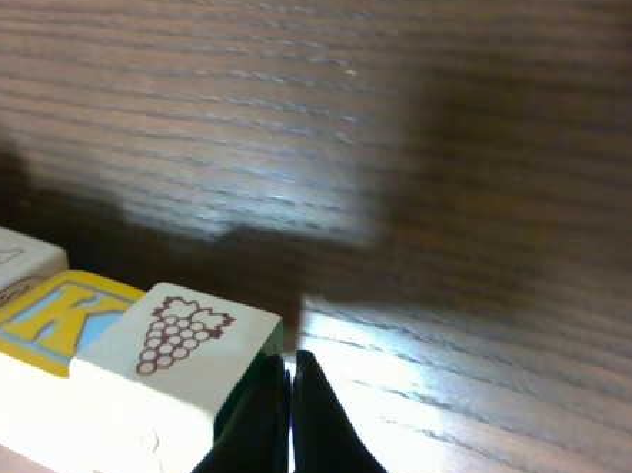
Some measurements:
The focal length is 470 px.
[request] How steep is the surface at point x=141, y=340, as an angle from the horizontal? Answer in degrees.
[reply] Roughly 76 deg
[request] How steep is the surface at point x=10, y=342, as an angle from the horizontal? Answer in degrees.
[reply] Roughly 70 deg
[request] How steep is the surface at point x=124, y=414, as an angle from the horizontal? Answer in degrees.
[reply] Roughly 10 deg
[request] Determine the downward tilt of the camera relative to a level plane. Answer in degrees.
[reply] Roughly 72 deg
